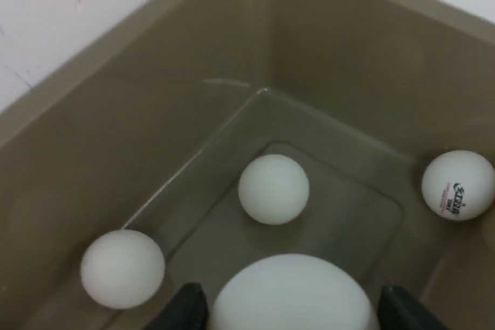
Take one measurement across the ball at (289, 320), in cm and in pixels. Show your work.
Real size: about 3.7 cm
Edges: (208, 320), (377, 320)
Size in pixels = 377 - 208 = 169 px
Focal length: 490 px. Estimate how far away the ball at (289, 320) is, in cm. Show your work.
Depth = focal length * real size / size in pixels = 490 * 3.7 / 169 = 10.7 cm
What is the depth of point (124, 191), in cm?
27.1
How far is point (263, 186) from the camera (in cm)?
26.1
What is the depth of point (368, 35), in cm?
27.7
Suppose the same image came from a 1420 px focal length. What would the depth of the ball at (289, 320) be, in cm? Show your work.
Depth = focal length * real size / size in pixels = 1420 * 3.7 / 169 = 31.1 cm
